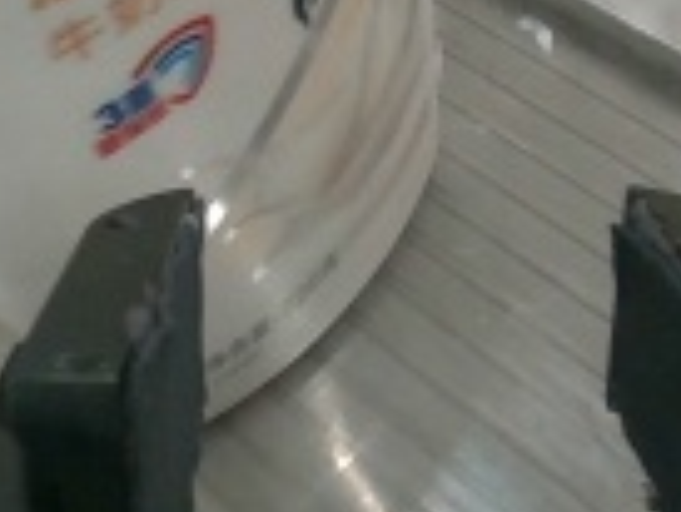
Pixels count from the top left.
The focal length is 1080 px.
What depth does the camera see pixel (519,72) at? Tell me briefly. Pixel (519,72) sits about 22.9 centimeters away.
Looking at this photo, what's the depth of the metal tray seen at (554,365)? Tell me briefly. It's 19.8 centimeters away.
Not the pixel distance, the real one: how far is pixel (330,494) from the metal tray seen at (554,365)? Tell me briefly. Somewhere around 4.7 centimeters.
In three-dimensional space, how far apart are pixel (574,260) and pixel (519,72)? Tell me briefly. About 4.6 centimeters apart.
Report the depth value at pixel (295,186). Tell me briefly. It's 15.6 centimeters away.
Tell me which of pixel (584,106) and pixel (310,469) is more distant from the lens. Tell me briefly. Pixel (584,106).
